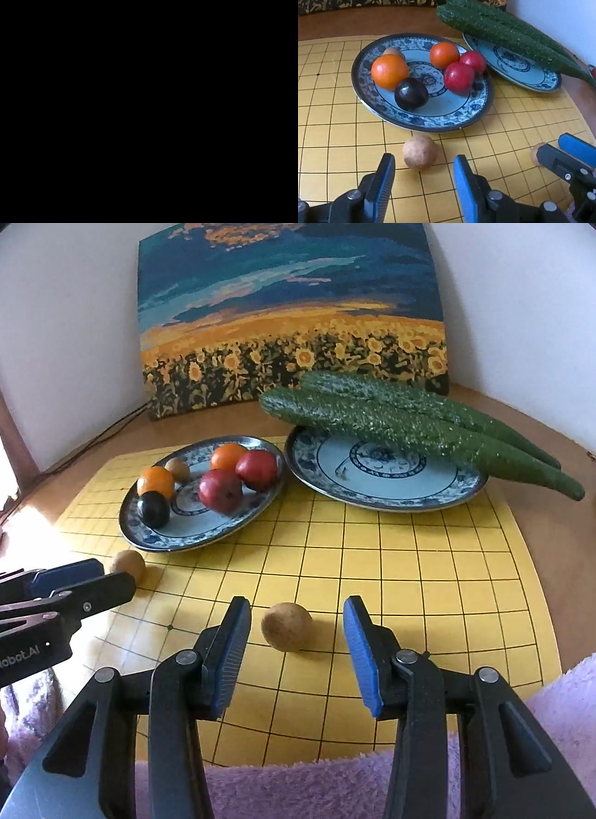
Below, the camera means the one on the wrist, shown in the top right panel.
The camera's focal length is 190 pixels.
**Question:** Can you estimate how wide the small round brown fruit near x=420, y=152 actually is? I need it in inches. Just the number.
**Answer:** 1.0

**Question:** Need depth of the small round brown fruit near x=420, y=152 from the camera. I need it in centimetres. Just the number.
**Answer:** 12.5

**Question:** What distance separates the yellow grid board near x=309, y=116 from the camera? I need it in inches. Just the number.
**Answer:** 5.9

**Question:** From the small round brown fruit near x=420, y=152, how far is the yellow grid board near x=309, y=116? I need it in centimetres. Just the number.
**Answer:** 10.8

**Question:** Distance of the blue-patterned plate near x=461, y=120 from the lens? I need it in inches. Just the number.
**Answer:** 6.4

